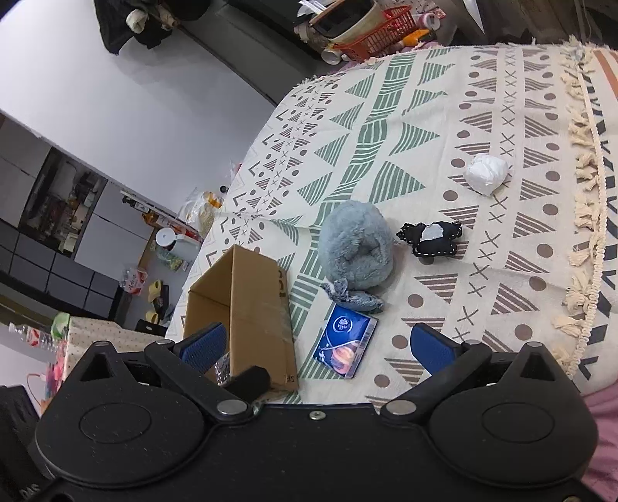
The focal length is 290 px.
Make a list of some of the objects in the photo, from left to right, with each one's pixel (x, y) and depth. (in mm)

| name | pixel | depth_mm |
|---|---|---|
| clear plastic bag | [133, 280] | 2168 |
| clear plastic bag | [175, 263] | 1787 |
| white plastic container | [187, 248] | 1543 |
| clear plastic bag | [198, 211] | 1328 |
| cardboard box | [245, 290] | 345 |
| blue tissue pack | [346, 334] | 293 |
| blue fluffy plush ball | [355, 246] | 270 |
| red plastic basket | [400, 23] | 466 |
| black felt toy | [435, 239] | 261 |
| crumpled white paper ball | [486, 172] | 251 |

